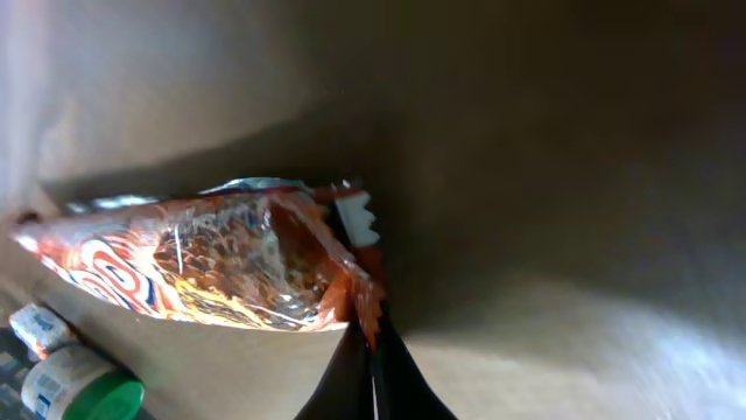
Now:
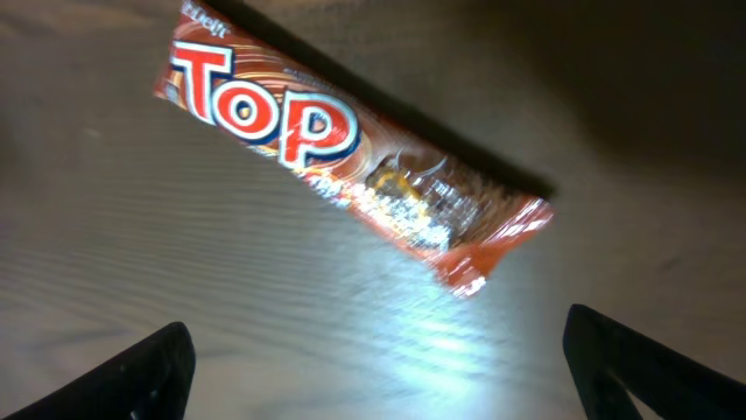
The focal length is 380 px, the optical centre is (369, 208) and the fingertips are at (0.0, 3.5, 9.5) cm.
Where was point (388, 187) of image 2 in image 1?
[197, 297]
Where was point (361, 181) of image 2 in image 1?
[181, 304]
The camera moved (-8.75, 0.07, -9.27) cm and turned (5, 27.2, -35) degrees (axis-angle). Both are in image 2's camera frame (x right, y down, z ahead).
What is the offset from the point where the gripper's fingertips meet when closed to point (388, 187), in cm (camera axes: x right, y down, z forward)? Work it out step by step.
In image 1: (197, 297)
Lens distortion: small
With the camera's turn undone = (197, 297) rotated by (-5, -27.2, 35) degrees = (-153, 135)
Disparity in x = -153 - 388 = -541 px
Pixels from centre = -153 - 369 = -522 px
Depth = (focal length * move right - pixels from centre * move ahead) / disparity = (380 * (-8.75) - (-522) * (-9.27)) / (-541) = (-3325 - 4838.94) / (-541) = -8163.94 / (-541) = 15.1 cm
Right of the camera = (x - centre x) * depth / focal length = (388 - 369) * 15.1 / 380 = 0.8 cm
Down from the camera = (y - centre y) * depth / focal length = (187 - 208) * 15.1 / 380 = -0.8 cm
From the fingertips = (right, down, depth) - fingertips = (0.8, -0.8, 15.1) - (0.0, 3.5, 9.5) = (0.8, -4.3, 5.6) cm
Would closing now pinch that exact spot? no
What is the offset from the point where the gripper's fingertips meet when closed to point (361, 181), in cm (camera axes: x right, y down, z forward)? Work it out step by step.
In image 1: (181, 304)
Lens distortion: small
With the camera's turn undone = (181, 304) rotated by (-5, -27.2, 35) degrees = (-194, 128)
Disparity in x = -194 - 361 = -555 px
Pixels from centre = -194 - 369 = -563 px
Depth = (focal length * move right - pixels from centre * move ahead) / disparity = (380 * (-8.75) - (-563) * (-9.27)) / (-555) = (-3325 - 5219.01) / (-555) = -8544.01 / (-555) = 15.4 cm
Right of the camera = (x - centre x) * depth / focal length = (361 - 369) * 15.4 / 380 = -0.3 cm
Down from the camera = (y - centre y) * depth / focal length = (181 - 208) * 15.4 / 380 = -1.1 cm
From the fingertips = (right, down, depth) - fingertips = (-0.3, -1.1, 15.4) - (0.0, 3.5, 9.5) = (-0.3, -4.6, 5.9) cm
Would closing now pinch that exact spot? no
